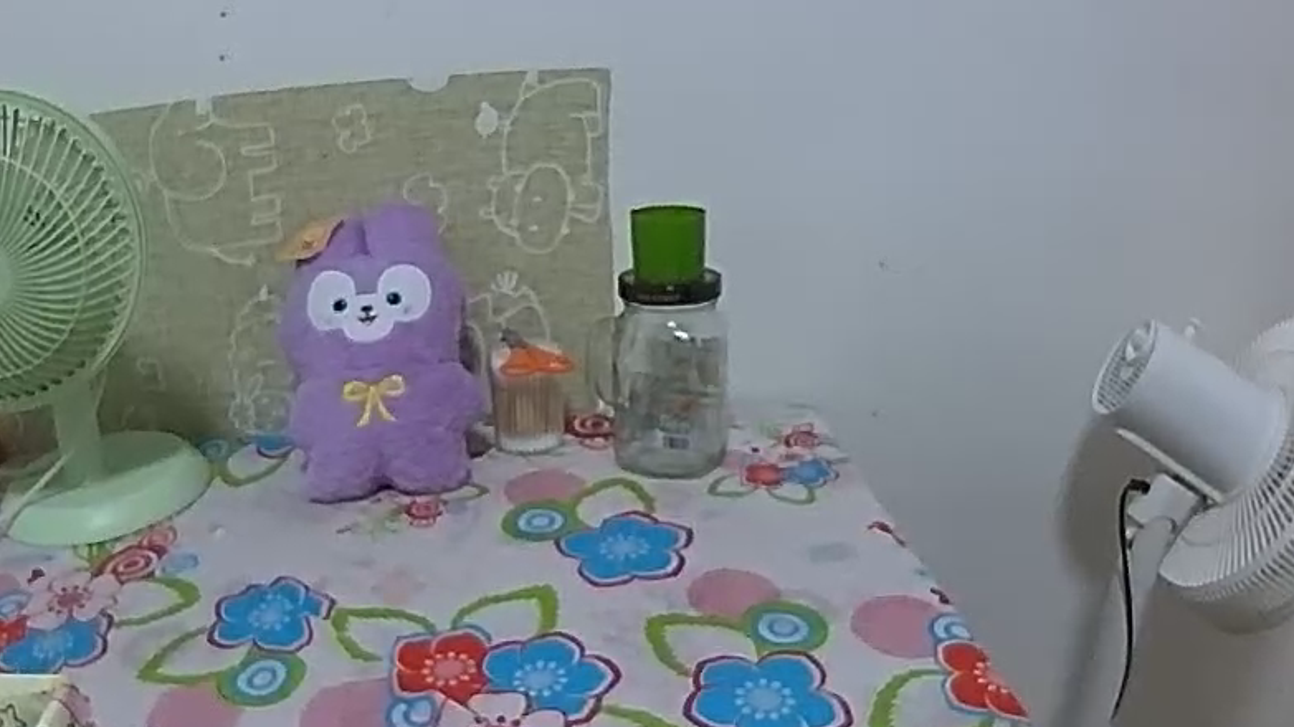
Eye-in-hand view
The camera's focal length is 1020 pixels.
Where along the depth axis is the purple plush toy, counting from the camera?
689mm
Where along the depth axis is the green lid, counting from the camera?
666mm
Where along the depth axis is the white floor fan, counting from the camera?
696mm
